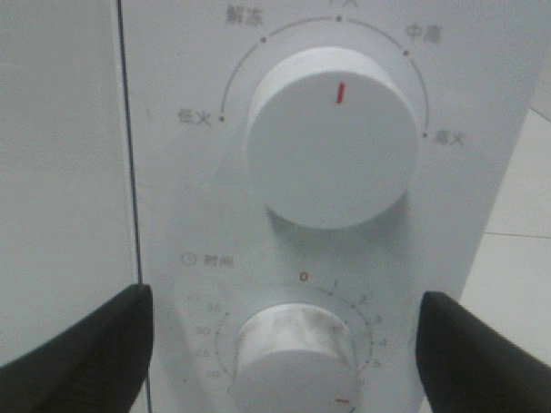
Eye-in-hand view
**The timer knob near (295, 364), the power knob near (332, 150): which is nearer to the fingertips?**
The timer knob.

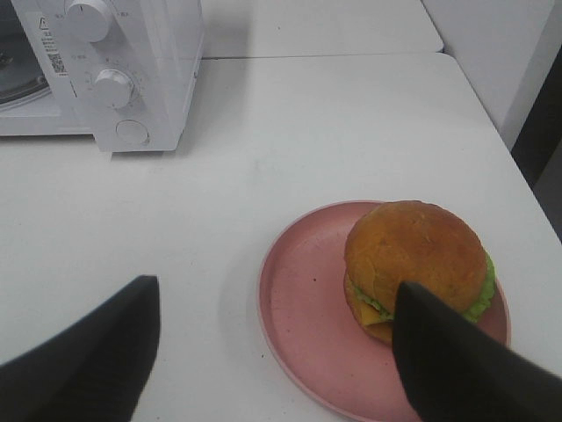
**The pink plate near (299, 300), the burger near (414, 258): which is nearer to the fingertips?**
The burger.

